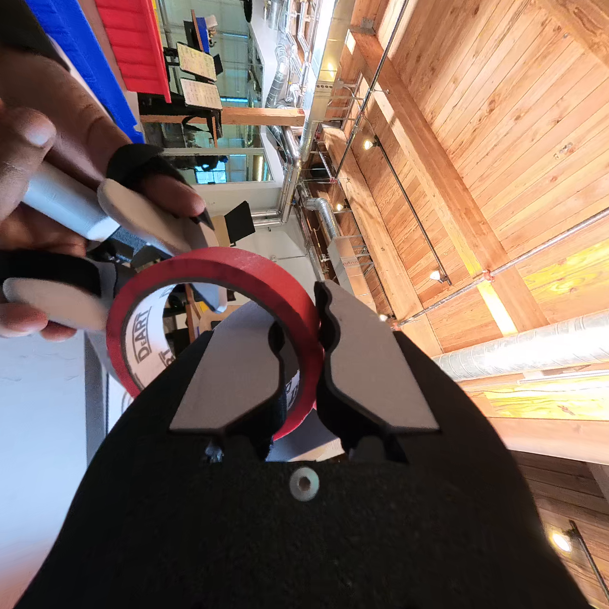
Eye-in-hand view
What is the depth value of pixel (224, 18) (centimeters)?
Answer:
489.6 centimeters
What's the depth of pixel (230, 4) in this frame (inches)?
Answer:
188.5 inches
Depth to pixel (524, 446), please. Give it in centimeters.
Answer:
177.5 centimeters
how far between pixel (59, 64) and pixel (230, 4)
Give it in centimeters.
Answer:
730.6 centimeters
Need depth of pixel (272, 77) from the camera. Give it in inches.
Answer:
191.3 inches
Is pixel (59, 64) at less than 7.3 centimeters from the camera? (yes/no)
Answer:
no
